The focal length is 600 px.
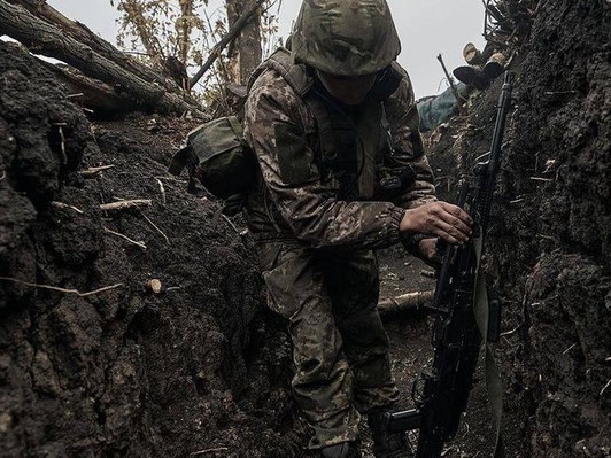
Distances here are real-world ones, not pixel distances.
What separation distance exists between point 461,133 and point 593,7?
3981 millimetres

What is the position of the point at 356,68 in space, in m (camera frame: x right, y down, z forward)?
(0.23, -0.72, 2.74)

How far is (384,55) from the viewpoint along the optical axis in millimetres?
2791

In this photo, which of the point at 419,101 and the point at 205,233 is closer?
the point at 205,233

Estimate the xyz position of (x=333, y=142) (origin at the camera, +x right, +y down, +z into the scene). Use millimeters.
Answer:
(144, -428, 3009)

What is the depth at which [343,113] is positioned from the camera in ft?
9.82

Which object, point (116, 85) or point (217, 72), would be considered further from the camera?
point (217, 72)

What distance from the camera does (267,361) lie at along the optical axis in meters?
3.47

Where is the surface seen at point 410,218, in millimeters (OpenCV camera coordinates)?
(490, -48, 2757)

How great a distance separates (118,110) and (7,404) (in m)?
3.72

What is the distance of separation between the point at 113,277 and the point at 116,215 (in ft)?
2.16

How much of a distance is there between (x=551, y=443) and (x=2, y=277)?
2130 mm

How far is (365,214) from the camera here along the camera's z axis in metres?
2.83

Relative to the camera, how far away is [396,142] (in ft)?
11.1

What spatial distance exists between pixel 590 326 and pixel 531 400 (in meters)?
0.86

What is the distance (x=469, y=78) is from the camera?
7.06m

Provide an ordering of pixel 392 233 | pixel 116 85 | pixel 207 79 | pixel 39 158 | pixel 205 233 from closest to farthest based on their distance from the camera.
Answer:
pixel 39 158 → pixel 392 233 → pixel 205 233 → pixel 116 85 → pixel 207 79

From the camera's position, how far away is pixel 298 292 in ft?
9.95

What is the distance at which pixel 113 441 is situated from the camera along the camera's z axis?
2.10 meters

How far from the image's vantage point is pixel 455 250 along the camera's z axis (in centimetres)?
271

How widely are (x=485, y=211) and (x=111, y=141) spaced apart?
268 centimetres

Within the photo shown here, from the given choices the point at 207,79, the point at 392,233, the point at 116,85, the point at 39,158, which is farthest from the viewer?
the point at 207,79
